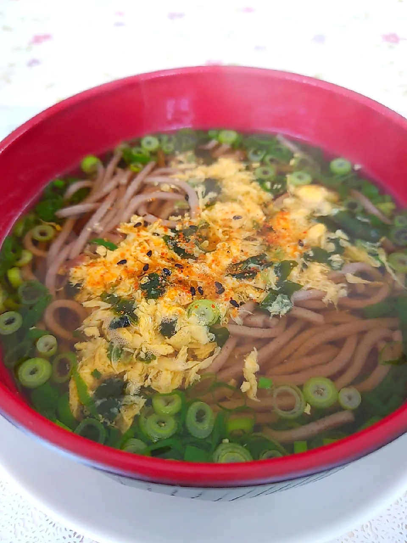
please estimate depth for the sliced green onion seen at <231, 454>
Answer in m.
0.203 m.
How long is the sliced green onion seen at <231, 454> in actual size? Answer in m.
0.011 m.
